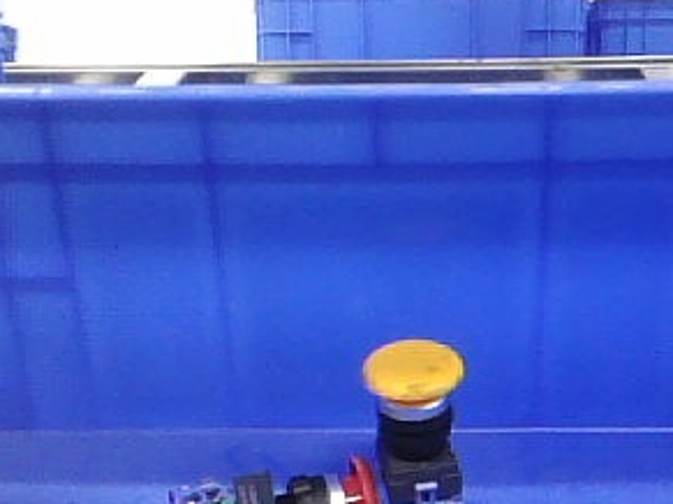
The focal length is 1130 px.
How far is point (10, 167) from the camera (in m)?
0.462
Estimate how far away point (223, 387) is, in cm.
50.8
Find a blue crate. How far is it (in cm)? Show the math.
Location: (503, 8)
Edge pixels: (258, 12), (586, 9)
Size in the image = sqrt((586 - 258)^2 + (12 - 9)^2) = 328 px
Real size ≈ 39.4 cm
Distance from the camera = focal length * real size / size in the image = 1130 * 39.4 / 328 = 135.7 cm
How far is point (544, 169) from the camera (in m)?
0.456
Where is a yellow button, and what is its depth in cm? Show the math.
Location: (417, 371)
Edge pixels: (364, 372), (463, 372)
Size in the image = 463 - 364 = 99 px
Real size ≈ 3.7 cm
Distance from the camera = focal length * real size / size in the image = 1130 * 3.7 / 99 = 42.2 cm
